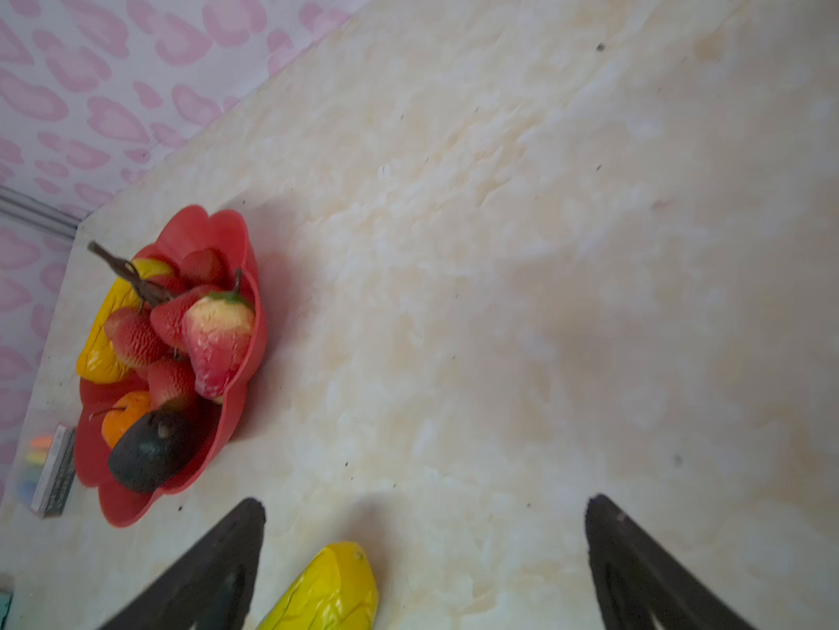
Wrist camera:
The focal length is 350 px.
To reach the avocado @ 157,447 from the image centre, should the gripper move towards or away from the image's left edge?
towards
To close the sideways distance to the avocado @ 157,447, should the arm shift left or right as seen by the wrist camera?
left
Which way should the camera pan to bring the fruit bowl @ 195,230 to the middle of the frame: right or left?
left
